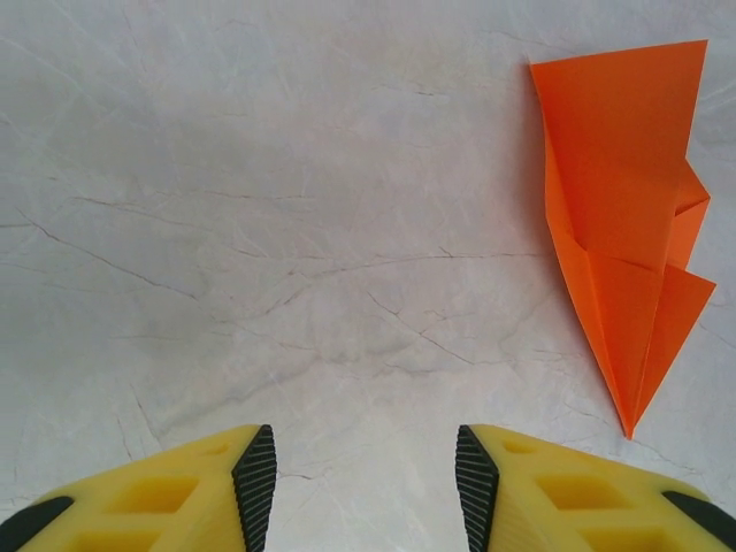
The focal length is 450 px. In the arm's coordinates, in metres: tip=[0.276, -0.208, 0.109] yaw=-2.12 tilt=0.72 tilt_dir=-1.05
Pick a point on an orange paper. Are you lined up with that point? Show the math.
Orange paper: pixel (627, 200)
Where the gripper would land if lowered straight down: (273, 402)
Error right in the picture ≈ 0.158 m
Error up in the picture ≈ 0.090 m
Picture right, in the arm's axes = (cos(yaw), sin(yaw)) = (cos(-2.12), sin(-2.12)) = (-0.522, -0.853)
Picture up, in the arm's axes = (-sin(yaw), cos(yaw)) = (0.853, -0.522)
Move = error right × picture right + error up × picture up = 0.158 × (-0.522, -0.853) + 0.090 × (0.853, -0.522) = (-0.006, -0.182) m
Goal = tip + move = (0.276, -0.208) + (-0.006, -0.182) = (0.270, -0.390) m
Distance to move = √((-0.006)² + (-0.182)²) = 0.182 m
Lined up (within 0.02 m)? 0.182 ≥ 0.02, so no
